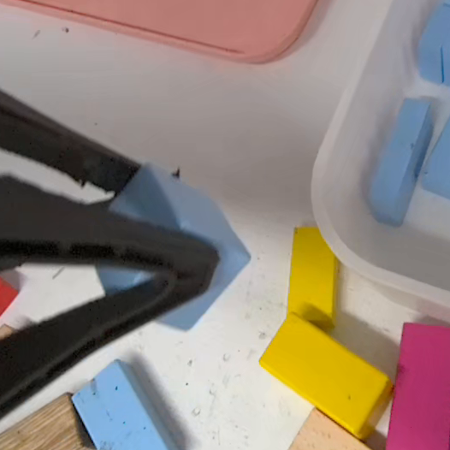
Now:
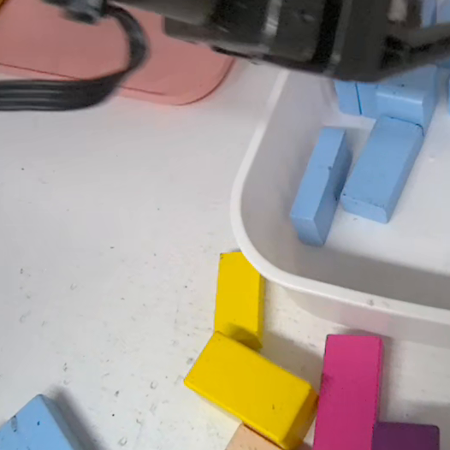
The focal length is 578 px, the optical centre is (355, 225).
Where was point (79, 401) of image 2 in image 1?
[153, 367]
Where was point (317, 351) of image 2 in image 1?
[393, 337]
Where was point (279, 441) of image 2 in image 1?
[353, 429]
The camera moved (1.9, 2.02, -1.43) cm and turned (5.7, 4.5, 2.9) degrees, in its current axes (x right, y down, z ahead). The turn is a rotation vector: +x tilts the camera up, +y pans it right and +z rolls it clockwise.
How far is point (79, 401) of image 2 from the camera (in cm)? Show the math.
Same point in image 1: (153, 367)
Lens distortion: small, but non-square pixels can throw off triangulation
Depth: about 30.8 cm
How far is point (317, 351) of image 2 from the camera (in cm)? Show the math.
Same point in image 1: (393, 337)
Lens distortion: small, but non-square pixels can throw off triangulation
Depth: about 30.6 cm
